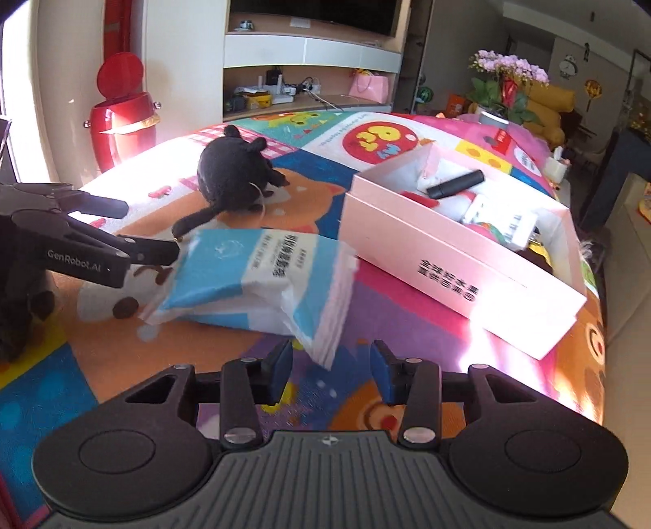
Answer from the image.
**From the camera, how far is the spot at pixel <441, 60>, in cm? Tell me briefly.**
About 280.7 cm from the camera.

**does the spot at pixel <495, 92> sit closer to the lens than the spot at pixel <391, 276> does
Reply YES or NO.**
NO

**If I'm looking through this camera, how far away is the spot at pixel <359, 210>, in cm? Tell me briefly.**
It's 23.2 cm away.

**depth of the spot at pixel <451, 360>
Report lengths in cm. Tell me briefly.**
It's about 18.9 cm away.

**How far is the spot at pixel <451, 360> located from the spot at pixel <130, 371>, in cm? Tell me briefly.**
About 20.8 cm apart.

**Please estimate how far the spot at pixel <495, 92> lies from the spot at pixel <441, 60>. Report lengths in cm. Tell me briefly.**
Estimated: 248.6 cm.

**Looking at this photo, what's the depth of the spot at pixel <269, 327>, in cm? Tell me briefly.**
It's about 17.7 cm away.

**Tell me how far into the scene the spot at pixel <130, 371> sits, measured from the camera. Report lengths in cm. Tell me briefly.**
Around 14.8 cm.

